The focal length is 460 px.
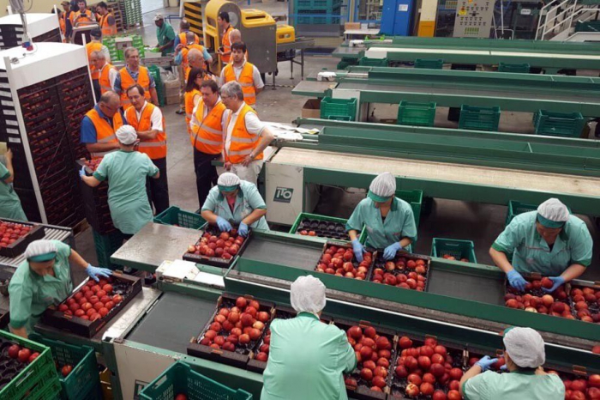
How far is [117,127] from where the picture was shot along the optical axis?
5211mm

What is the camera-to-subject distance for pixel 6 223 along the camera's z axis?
4.56 meters

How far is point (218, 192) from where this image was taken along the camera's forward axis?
412 centimetres

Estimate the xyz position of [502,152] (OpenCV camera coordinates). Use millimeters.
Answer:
(2425, -569, 5492)

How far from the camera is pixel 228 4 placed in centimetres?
1062

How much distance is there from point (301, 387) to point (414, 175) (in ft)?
11.1

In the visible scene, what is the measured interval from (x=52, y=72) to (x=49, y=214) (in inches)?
65.7

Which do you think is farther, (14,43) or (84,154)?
(14,43)

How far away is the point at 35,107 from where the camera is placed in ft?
16.9

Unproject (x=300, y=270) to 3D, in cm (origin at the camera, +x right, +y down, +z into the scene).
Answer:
(0, 49, 315)

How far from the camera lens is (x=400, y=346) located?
289cm

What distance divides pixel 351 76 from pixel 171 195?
395 cm

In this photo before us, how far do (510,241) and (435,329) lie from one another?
1.11 meters

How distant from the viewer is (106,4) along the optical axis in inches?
647

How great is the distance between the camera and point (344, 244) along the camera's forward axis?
3.72 m

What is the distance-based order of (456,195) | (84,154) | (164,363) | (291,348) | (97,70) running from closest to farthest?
(291,348)
(164,363)
(456,195)
(84,154)
(97,70)

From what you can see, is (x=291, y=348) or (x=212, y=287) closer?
(x=291, y=348)

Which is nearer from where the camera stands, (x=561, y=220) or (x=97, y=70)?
(x=561, y=220)

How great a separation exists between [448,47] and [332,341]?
32.0 ft

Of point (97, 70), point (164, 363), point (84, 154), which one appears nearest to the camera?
point (164, 363)

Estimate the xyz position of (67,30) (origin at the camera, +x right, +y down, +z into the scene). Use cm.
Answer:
(-630, -458, 1242)

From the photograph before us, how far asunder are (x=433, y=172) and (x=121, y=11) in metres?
16.6

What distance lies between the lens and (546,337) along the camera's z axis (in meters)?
2.78
